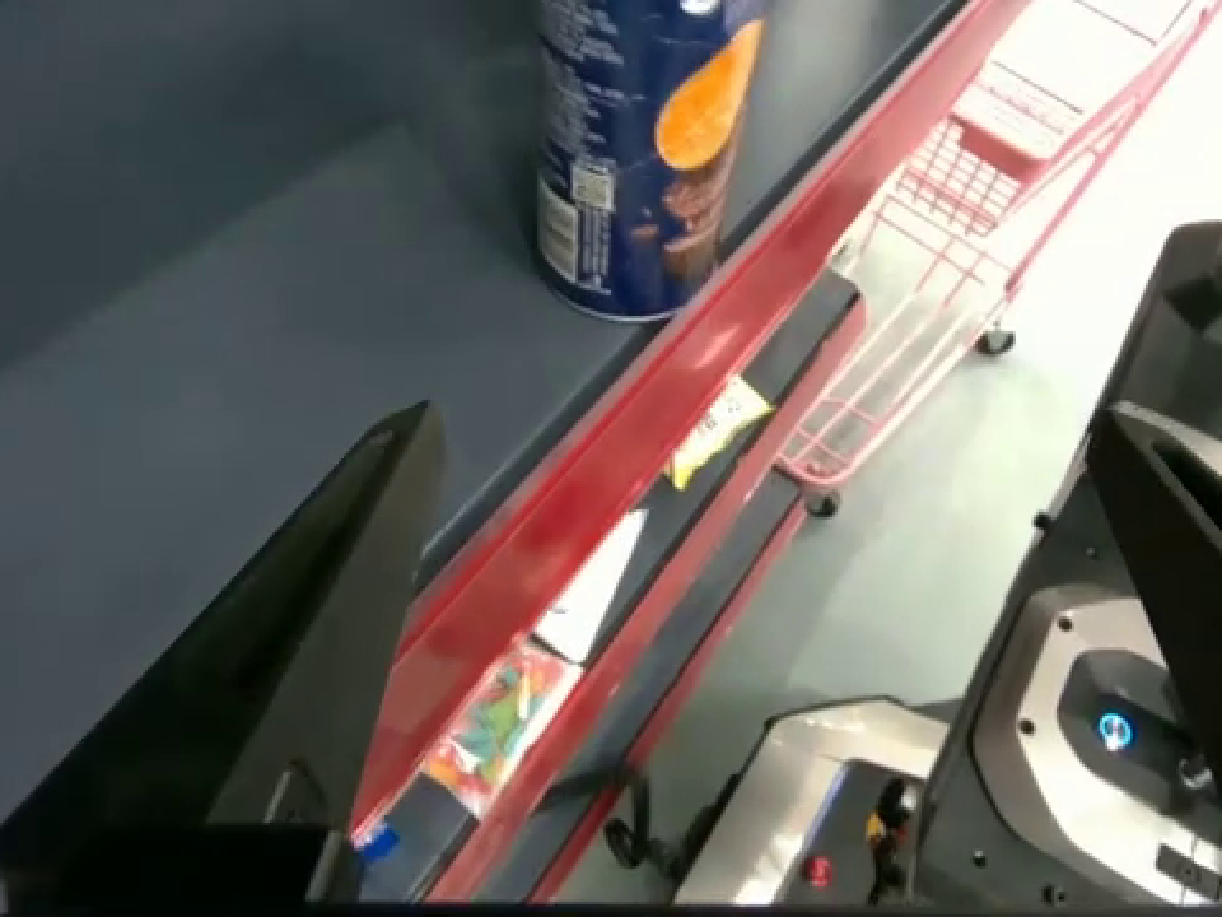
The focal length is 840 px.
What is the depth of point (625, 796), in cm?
105.3
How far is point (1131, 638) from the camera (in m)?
0.404
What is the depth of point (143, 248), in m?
0.279
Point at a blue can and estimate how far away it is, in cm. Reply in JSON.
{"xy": [650, 59], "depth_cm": 21.9}
